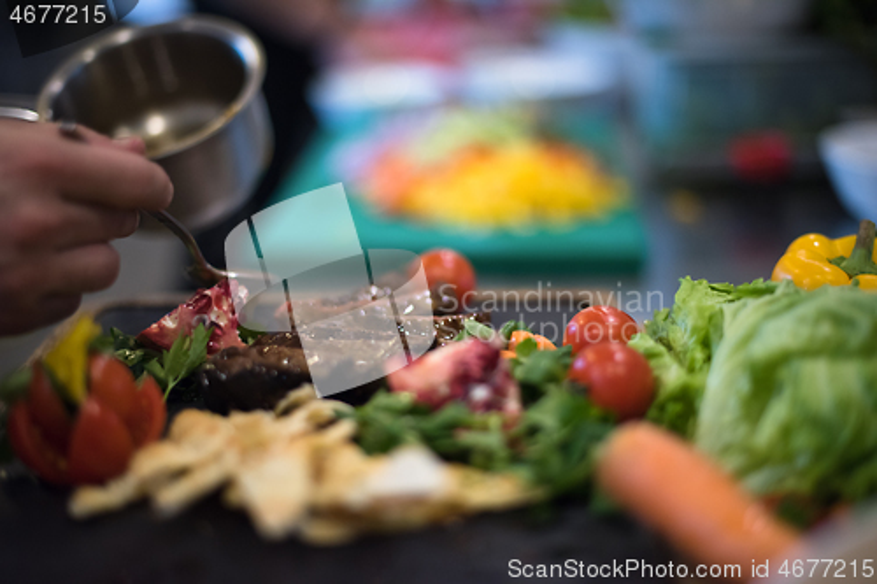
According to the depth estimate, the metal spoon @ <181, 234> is 47.0 cm from the camera.
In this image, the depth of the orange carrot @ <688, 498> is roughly 33.3 cm.
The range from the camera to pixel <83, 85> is 56.2 cm.
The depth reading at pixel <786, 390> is 35.4 cm.
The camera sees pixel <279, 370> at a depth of 41.9 cm.
